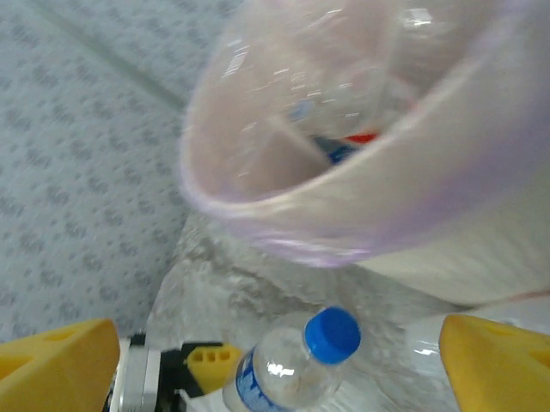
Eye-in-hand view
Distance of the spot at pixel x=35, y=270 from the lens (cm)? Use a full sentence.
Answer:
The distance from the camera to the spot at pixel x=35, y=270 is 71.7 centimeters.
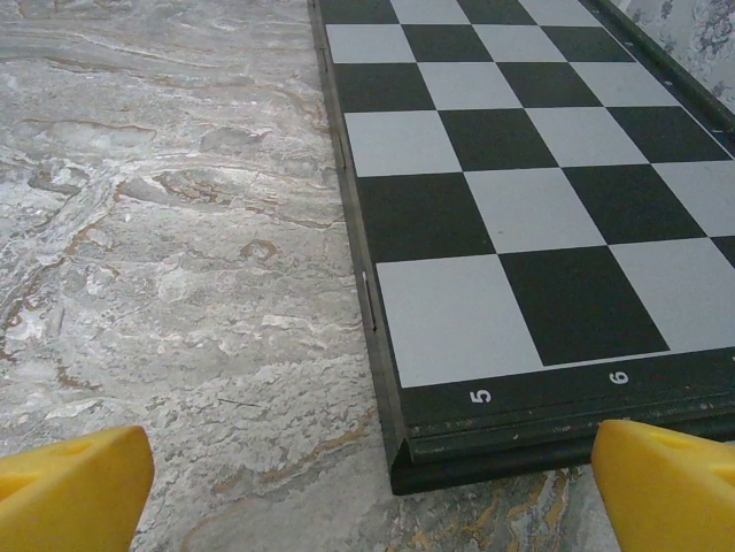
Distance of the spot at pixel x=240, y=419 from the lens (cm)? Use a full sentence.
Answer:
The distance from the camera to the spot at pixel x=240, y=419 is 14.7 centimeters.
